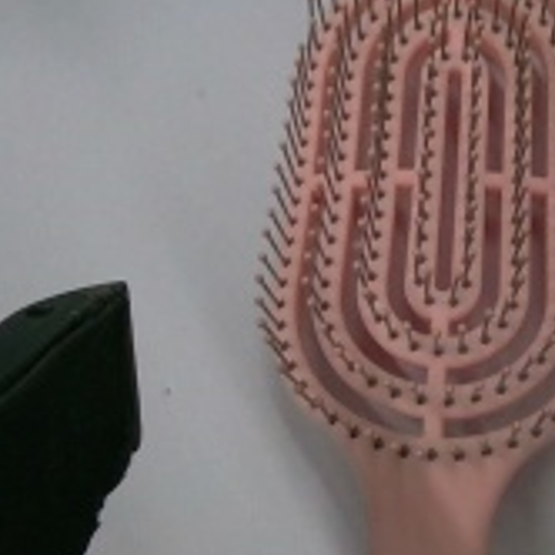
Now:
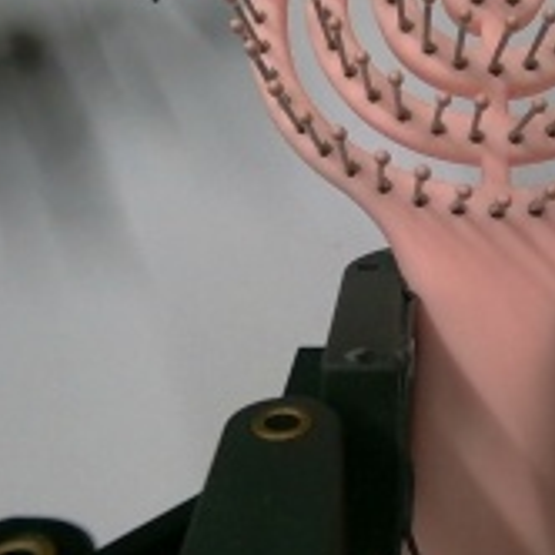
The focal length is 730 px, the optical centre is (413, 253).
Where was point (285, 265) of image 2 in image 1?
[132, 129]
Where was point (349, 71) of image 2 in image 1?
moved
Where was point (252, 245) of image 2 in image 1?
[85, 102]
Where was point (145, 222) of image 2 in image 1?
out of view
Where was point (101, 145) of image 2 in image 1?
out of view
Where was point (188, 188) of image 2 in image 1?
out of view
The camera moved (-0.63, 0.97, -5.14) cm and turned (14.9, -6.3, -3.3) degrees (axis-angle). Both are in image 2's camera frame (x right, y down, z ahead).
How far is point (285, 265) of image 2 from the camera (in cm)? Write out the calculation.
Same point in image 1: (132, 129)
Lens distortion: small
Corrected for the turn = (132, 129) rotated by (-14.9, 6.3, 3.3) degrees = (226, 308)
Shift in x = 226 − 285 = -59 px
Pixels from centre = 226 − 413 = -187 px
Depth = (focal length × move right − pixels from centre × move ahead) / shift = (730 × (-0.63) − (-187) × (-5.14)) / (-59) = (-459.9 − 961.18) / (-59) = -1421.08 / (-59) = 24.1 cm
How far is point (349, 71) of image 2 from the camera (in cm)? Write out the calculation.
Same point in image 1: it moved, so can't triangulate
Depth ≈ 8.0 cm
